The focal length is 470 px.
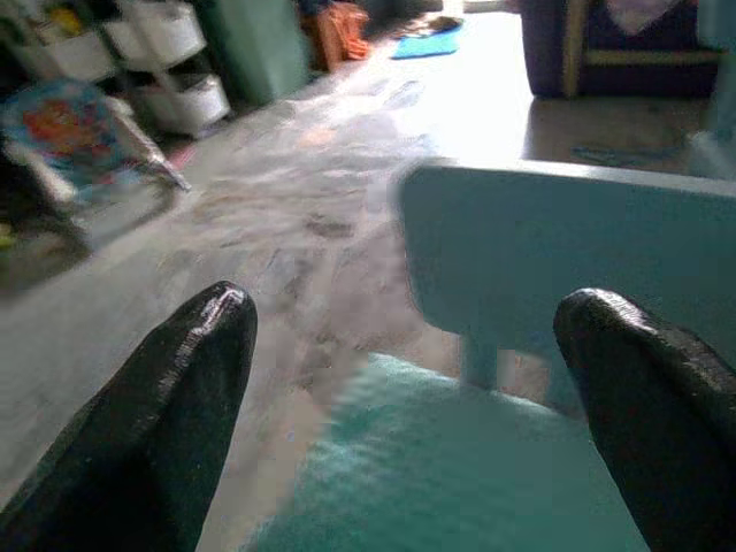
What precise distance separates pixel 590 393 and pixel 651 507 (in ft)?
0.072

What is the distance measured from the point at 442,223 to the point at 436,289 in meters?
0.080

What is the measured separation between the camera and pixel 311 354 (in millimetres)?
1154

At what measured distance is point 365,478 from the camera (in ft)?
1.406

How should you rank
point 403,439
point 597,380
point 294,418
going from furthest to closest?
1. point 294,418
2. point 403,439
3. point 597,380

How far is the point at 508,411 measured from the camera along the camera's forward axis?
45.5 cm

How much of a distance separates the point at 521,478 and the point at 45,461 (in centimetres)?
40.2

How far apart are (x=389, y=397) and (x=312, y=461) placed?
0.101 m

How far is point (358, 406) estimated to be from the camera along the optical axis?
1.648ft

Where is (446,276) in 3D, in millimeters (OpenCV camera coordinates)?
(80, 3, 473)

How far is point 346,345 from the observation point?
1.152 meters

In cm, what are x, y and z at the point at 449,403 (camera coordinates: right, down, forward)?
(8.2, 13.1, 47.2)

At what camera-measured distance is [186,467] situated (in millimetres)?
68

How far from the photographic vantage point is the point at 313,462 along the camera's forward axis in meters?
0.463

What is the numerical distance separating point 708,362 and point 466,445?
39.1 cm

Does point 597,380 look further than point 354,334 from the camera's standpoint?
No

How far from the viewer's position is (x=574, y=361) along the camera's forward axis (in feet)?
0.325

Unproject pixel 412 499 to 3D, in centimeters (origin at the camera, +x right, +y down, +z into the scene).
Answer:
(3.8, 19.4, 40.0)

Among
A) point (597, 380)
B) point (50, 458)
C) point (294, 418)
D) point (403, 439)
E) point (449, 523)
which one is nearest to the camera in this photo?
point (50, 458)

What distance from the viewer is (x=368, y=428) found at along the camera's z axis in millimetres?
473

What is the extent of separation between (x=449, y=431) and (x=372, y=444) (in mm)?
76

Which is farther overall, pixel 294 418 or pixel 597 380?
pixel 294 418

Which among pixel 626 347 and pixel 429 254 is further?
pixel 429 254
